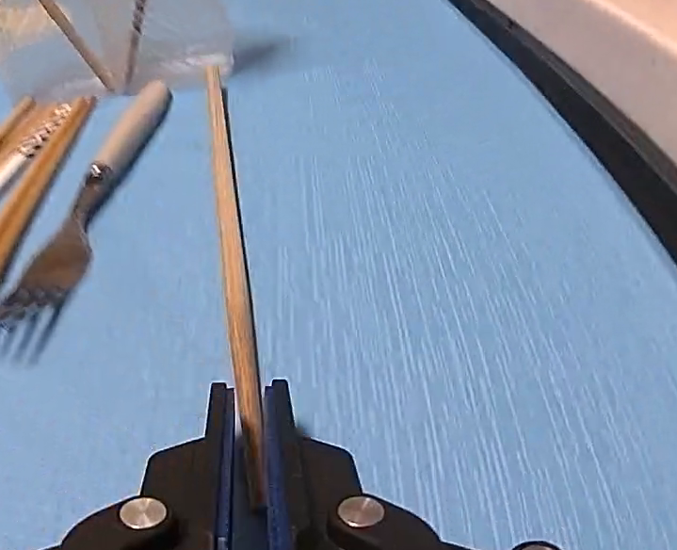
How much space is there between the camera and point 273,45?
1.102ft

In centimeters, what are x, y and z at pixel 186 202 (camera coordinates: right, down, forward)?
(-5.5, -2.7, 20.7)

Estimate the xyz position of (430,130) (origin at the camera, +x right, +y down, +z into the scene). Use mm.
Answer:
(39, -59, 233)

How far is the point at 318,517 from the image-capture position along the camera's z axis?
0.271 ft

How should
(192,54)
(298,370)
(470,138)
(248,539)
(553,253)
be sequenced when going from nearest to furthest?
(248,539), (298,370), (553,253), (470,138), (192,54)

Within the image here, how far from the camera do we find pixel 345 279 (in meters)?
0.169

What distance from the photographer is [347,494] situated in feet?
0.290

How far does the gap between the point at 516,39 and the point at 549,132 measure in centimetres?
10.2

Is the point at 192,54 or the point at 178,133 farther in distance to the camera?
the point at 192,54

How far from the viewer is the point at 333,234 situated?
0.185 meters

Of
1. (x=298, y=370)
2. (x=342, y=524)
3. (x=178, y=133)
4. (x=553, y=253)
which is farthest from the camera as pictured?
(x=178, y=133)

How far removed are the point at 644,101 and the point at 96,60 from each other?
0.922 feet

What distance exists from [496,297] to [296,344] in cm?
5.7

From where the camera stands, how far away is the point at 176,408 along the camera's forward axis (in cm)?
13.7

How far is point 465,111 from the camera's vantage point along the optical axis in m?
0.243

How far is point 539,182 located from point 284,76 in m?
0.154

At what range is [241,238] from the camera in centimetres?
18.8

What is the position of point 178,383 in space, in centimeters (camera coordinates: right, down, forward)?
(-4.1, 2.8, 14.3)

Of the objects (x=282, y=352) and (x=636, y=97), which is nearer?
(x=282, y=352)

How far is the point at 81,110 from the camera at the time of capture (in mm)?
282

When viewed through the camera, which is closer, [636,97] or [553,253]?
[553,253]

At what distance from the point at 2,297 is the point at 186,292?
66mm

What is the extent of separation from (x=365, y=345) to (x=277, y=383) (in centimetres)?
3.7
